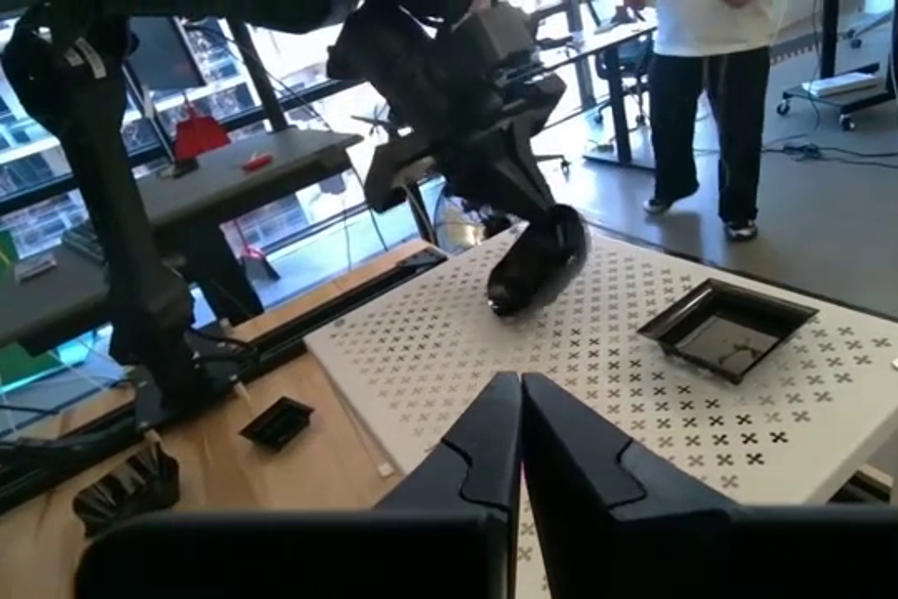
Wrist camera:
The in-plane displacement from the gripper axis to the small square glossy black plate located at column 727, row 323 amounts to 12 centimetres right and 5 centimetres down.
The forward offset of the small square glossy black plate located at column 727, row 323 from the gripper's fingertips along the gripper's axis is 16 centimetres.
